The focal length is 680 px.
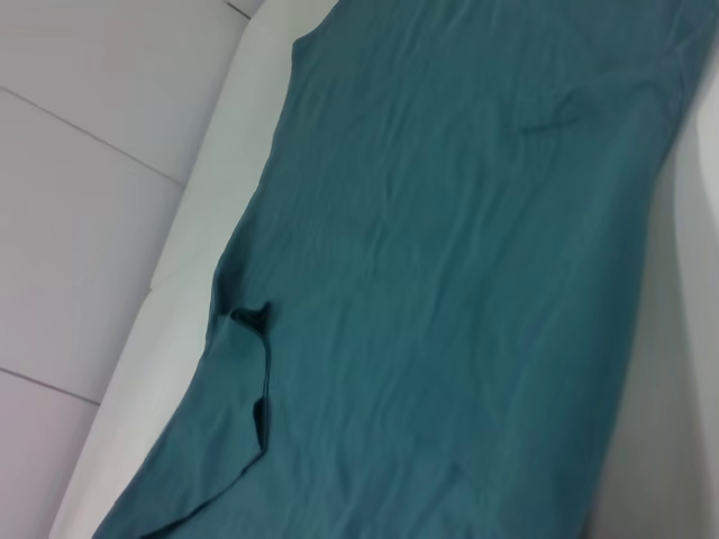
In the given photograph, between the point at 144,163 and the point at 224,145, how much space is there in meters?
0.181

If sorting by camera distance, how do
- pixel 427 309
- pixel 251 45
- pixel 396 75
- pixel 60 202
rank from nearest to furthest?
pixel 427 309, pixel 396 75, pixel 60 202, pixel 251 45

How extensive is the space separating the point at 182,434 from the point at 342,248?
227 millimetres

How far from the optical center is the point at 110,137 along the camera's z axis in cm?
111.1

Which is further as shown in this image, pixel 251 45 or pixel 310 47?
pixel 251 45

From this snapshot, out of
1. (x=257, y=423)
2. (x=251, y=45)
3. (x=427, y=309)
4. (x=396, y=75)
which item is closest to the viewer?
(x=427, y=309)

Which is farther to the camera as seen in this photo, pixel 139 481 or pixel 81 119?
pixel 81 119

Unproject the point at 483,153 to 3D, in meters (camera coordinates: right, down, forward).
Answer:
(0.070, -0.071, 0.404)

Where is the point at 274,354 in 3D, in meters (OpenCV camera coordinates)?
(-0.069, 0.062, 0.516)

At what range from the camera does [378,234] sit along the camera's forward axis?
1.539 feet

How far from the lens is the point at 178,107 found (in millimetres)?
1203

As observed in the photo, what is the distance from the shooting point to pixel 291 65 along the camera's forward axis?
2.973 ft

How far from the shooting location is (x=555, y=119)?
1.188ft

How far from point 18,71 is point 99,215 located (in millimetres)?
246

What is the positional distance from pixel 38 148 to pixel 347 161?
0.664 meters

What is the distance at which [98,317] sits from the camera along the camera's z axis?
40.32 inches

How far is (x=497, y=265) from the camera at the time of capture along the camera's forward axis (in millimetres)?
344

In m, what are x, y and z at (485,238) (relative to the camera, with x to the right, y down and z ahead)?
(0.063, -0.018, 0.361)

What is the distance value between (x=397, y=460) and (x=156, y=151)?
0.946m

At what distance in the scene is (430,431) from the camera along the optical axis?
0.329 metres

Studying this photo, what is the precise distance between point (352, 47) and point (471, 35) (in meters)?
0.238

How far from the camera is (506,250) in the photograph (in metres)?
0.343

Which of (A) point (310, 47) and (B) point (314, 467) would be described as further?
(A) point (310, 47)
